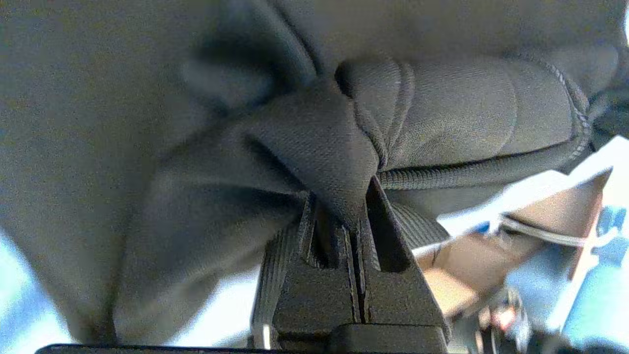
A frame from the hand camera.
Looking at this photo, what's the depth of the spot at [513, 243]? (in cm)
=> About 127 cm.
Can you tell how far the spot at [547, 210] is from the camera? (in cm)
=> I'd estimate 110 cm.
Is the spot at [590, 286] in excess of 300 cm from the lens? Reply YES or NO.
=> NO
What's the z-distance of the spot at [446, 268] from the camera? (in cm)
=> 138 cm or so.
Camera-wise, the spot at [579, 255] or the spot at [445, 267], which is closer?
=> That would be the spot at [579, 255].
